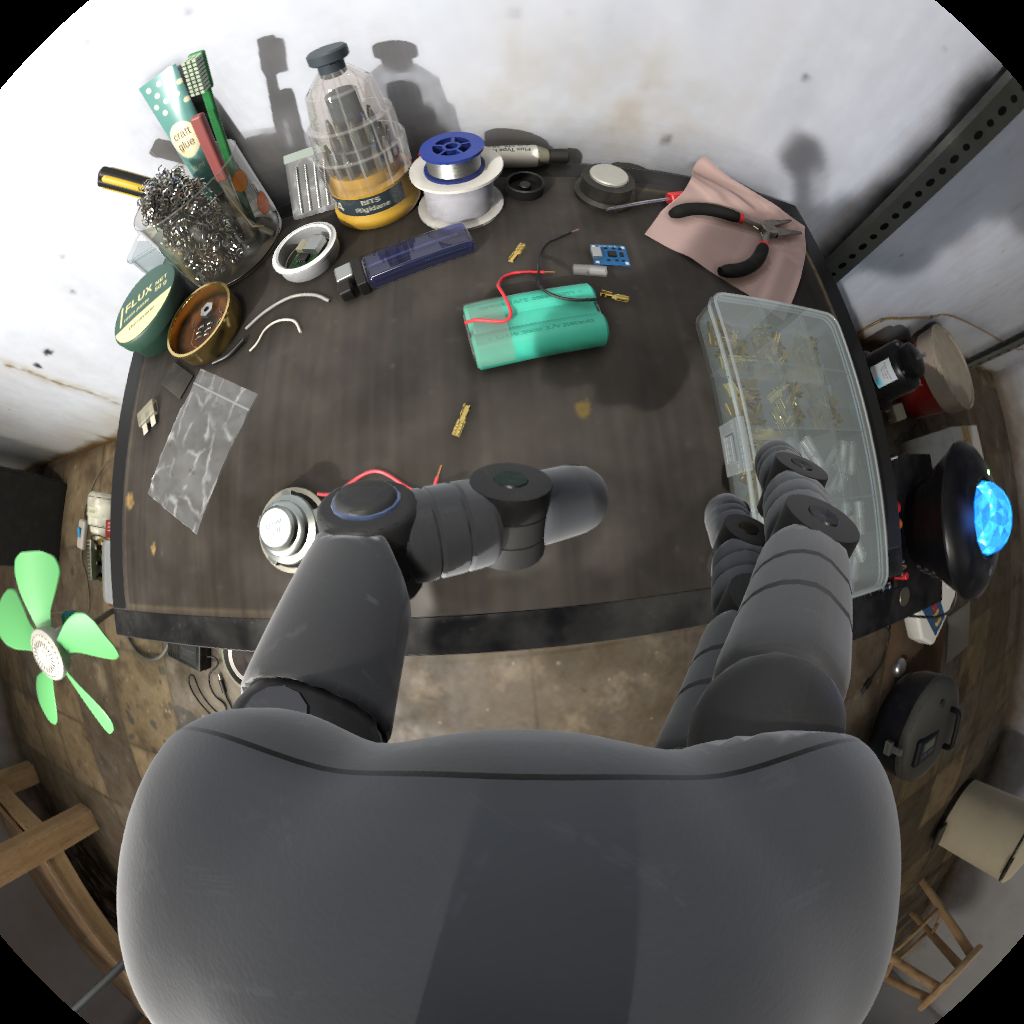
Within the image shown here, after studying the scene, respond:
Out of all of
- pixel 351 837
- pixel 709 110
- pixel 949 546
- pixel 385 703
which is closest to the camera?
pixel 351 837

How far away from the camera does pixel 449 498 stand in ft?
0.34

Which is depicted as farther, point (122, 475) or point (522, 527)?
point (122, 475)

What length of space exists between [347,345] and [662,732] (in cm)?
21.9

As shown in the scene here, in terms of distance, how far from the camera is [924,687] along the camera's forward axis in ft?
1.28

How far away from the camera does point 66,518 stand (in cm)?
50.7

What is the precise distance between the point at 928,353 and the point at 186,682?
1473 mm

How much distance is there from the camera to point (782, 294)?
0.20 metres

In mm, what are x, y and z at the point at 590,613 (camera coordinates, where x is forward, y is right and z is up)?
(179, 36, -47)

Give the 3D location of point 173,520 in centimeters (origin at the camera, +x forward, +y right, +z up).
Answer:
(18.2, -20.5, -0.5)

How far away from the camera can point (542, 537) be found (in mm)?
118

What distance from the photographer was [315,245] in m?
0.19

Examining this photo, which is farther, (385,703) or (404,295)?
(404,295)

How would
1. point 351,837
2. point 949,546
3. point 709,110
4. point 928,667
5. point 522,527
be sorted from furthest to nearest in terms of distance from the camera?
point 928,667 → point 949,546 → point 709,110 → point 522,527 → point 351,837

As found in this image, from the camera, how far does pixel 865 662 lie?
0.49 m

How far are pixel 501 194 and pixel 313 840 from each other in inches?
11.56

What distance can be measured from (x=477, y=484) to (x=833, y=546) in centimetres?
9.2

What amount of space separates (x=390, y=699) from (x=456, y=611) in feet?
0.38

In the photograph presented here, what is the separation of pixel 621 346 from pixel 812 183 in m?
0.29

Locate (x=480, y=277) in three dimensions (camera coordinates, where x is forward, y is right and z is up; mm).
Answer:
(196, -18, 131)

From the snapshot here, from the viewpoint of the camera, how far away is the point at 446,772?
29 millimetres

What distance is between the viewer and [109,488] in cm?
51.4

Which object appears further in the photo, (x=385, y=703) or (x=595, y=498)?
(x=595, y=498)
